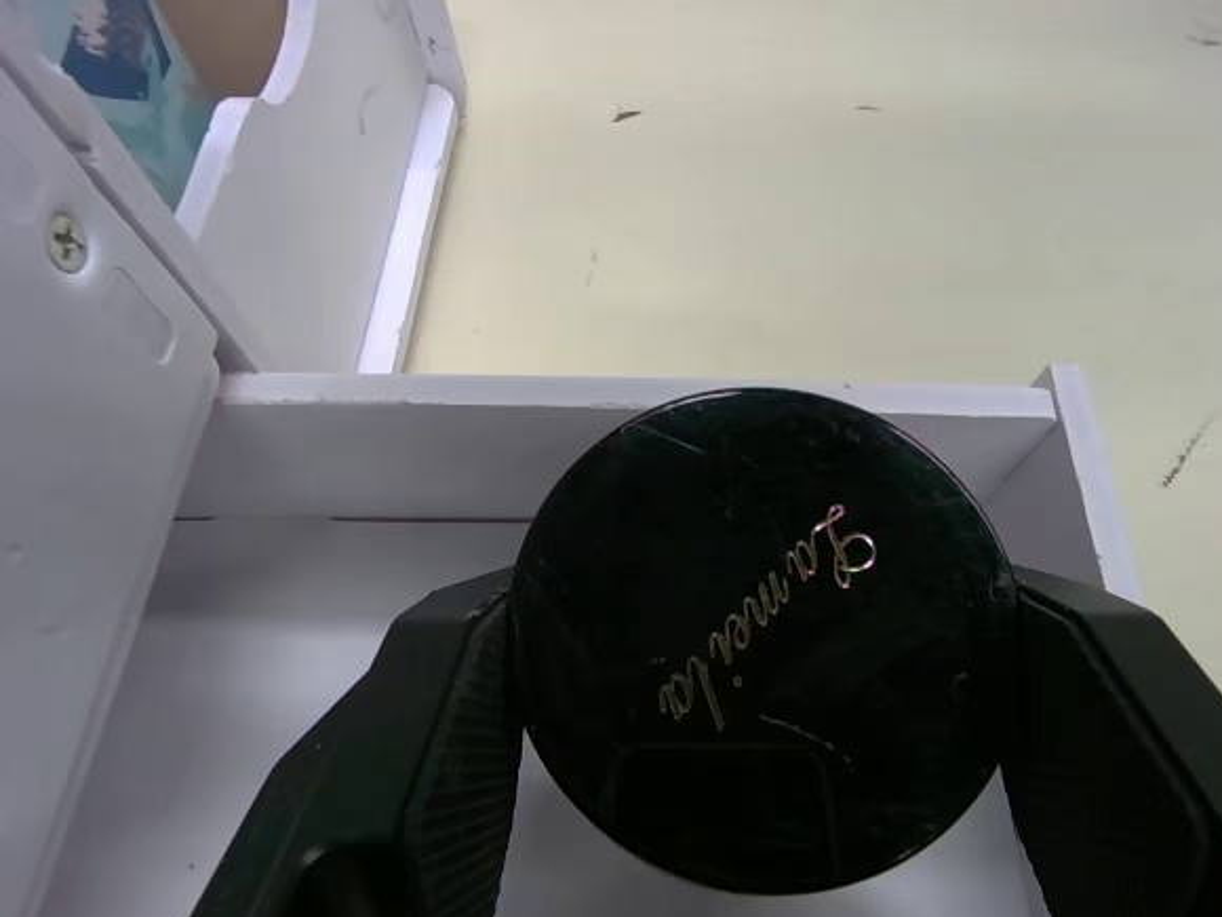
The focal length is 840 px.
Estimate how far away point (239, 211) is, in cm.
12.0
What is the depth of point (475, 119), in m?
0.225
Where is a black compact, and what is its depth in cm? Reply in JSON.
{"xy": [763, 635], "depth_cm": 7.8}
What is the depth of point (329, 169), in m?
0.147
